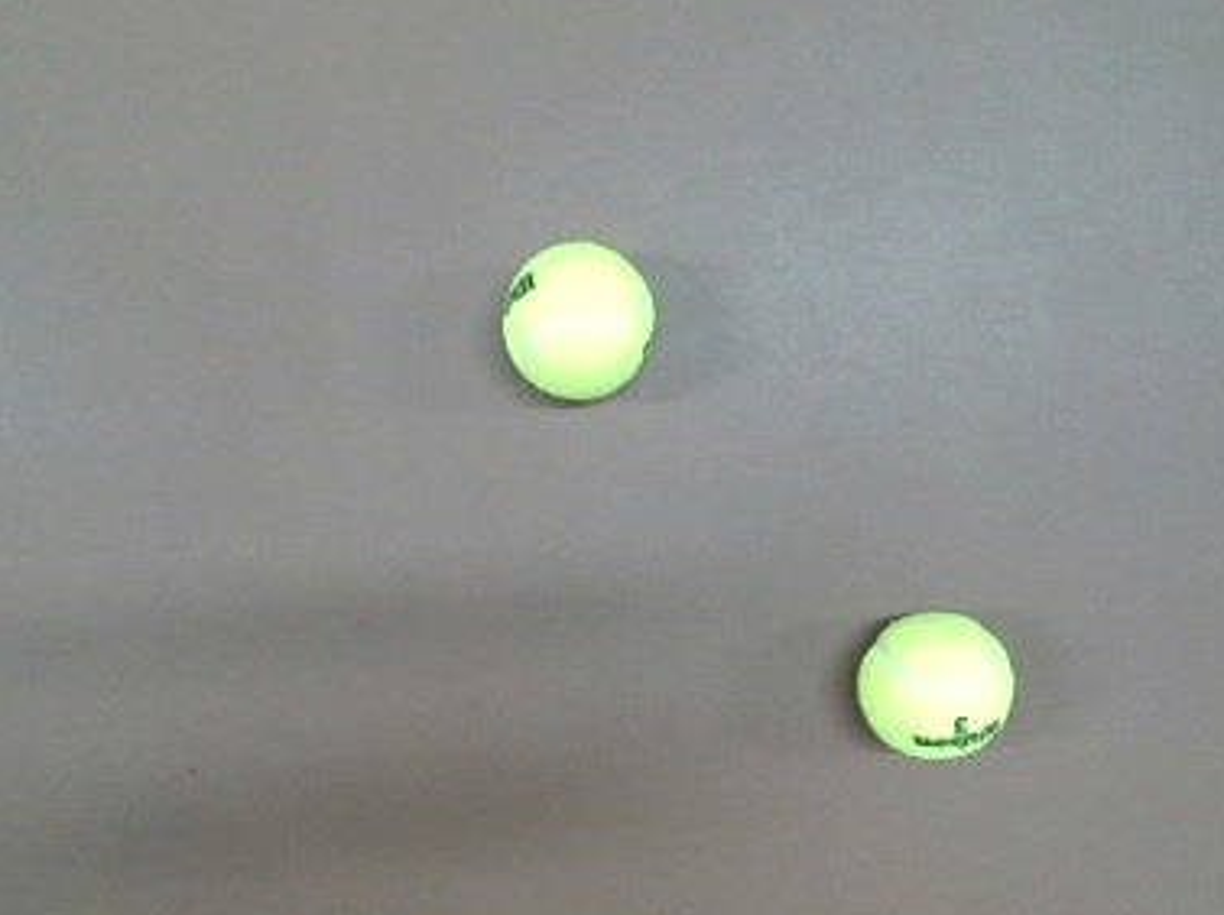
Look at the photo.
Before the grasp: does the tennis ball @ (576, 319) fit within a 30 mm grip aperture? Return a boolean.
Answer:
False
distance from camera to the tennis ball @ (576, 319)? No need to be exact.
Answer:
531 mm.
